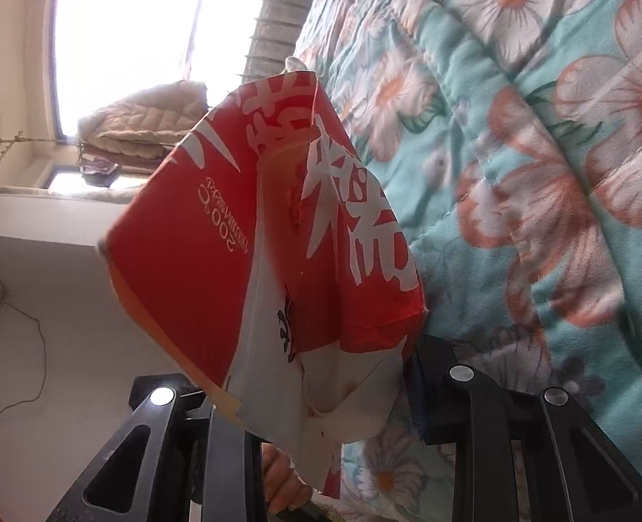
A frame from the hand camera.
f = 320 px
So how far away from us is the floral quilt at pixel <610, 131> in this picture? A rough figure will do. 2 inches, roughly.
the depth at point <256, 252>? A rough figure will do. Its depth is about 3 inches.
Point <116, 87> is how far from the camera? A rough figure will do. Roughly 70 inches.
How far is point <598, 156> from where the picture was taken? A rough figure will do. Its depth is about 2 inches.
